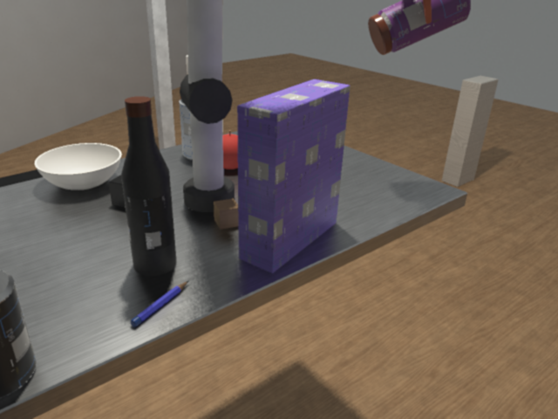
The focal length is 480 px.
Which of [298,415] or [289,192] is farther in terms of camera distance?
[298,415]

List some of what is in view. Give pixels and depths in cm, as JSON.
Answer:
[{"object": "bottle", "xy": [147, 194], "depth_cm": 57.9}, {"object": "jar", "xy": [412, 24], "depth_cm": 79.1}, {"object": "pencil", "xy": [157, 305], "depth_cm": 57.1}, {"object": "bowl", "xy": [78, 163], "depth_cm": 92.2}]

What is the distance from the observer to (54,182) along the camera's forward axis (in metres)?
0.816

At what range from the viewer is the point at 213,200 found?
0.782 metres

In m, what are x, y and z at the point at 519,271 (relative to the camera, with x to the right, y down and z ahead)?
(1.052, 0.270, 2.173)

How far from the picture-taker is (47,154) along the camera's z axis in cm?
88.2

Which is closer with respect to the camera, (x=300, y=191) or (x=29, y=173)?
(x=300, y=191)

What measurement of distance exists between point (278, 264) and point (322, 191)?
12.7 centimetres

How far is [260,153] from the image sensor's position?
58.3 cm

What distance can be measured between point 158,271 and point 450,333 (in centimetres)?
145.5

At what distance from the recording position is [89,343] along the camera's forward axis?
1.708 feet

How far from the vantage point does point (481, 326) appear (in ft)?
6.040

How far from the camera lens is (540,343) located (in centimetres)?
177.2

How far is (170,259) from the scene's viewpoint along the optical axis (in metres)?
0.641

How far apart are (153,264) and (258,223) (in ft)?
0.493

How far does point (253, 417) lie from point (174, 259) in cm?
95.7

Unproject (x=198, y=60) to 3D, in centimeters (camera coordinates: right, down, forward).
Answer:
(-11.8, -21.8, 69.6)

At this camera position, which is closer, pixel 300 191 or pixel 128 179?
pixel 128 179
